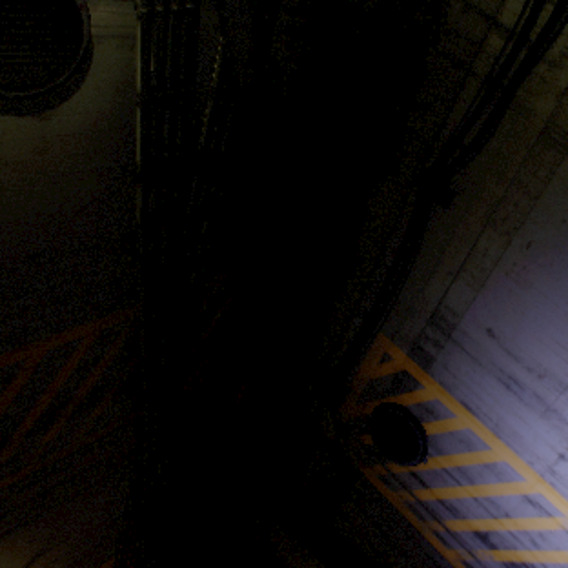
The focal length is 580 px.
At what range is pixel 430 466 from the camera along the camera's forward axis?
6633 millimetres

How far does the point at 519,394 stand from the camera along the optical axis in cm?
544

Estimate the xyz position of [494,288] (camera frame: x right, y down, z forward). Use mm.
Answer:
(2040, 45, 5301)

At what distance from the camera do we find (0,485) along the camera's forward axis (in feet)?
21.1

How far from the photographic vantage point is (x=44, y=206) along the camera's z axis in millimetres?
4496

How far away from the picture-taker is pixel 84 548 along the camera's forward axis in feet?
29.3

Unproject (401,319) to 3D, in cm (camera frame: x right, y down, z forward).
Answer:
(134, 39, 627)

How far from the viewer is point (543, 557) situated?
19.1 feet

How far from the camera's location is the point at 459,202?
531 cm

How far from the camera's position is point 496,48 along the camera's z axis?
4625 mm

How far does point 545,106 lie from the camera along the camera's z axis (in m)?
4.46

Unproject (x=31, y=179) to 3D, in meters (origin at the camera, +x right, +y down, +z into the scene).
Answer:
(-1.63, -0.70, 4.28)
